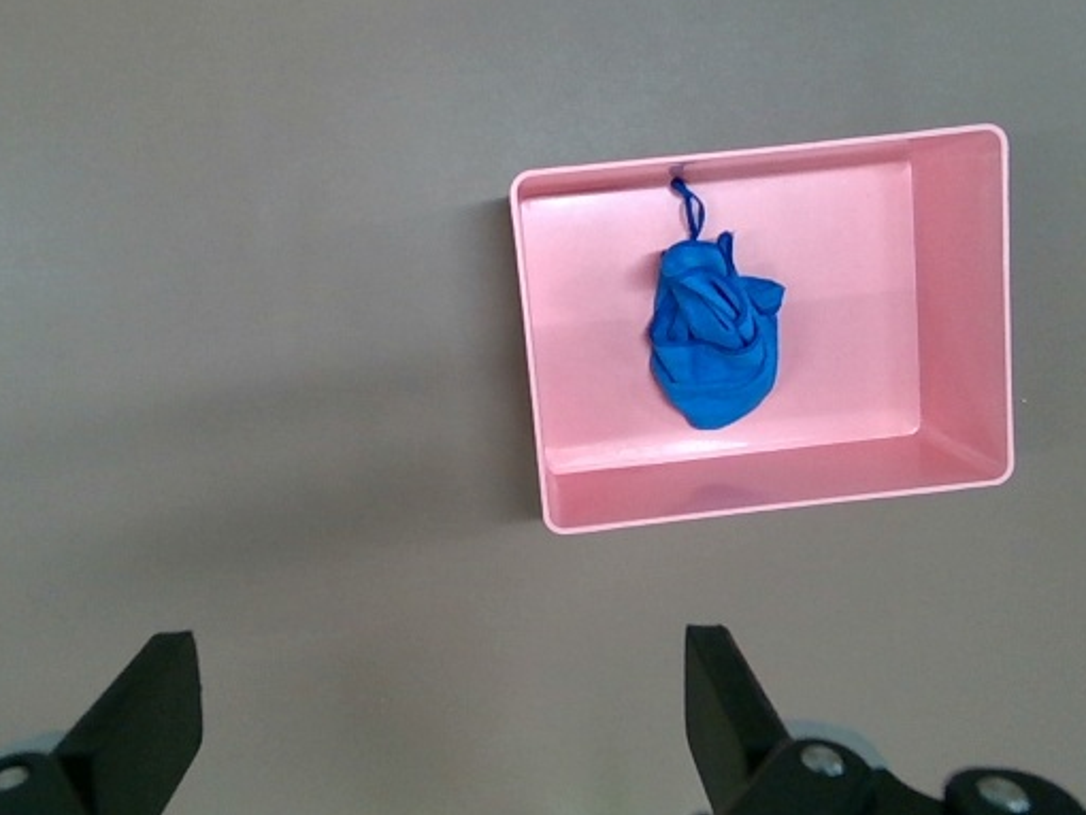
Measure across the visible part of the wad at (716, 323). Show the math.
Physical size ≈ 14.7 cm
Edge pixels: (700, 429), (731, 235)
Size in the image = sqrt((731 - 700)^2 + (429 - 235)^2) = 196 px
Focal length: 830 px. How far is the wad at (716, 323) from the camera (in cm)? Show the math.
Distance = focal length * physical size / size in the image = 830 * 14.7 / 196 = 62.2 cm
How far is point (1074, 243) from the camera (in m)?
0.62
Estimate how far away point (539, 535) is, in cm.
65.0
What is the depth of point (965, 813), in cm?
9.4
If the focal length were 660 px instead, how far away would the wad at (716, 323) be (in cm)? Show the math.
Distance = focal length * physical size / size in the image = 660 * 14.7 / 196 = 49.5 cm
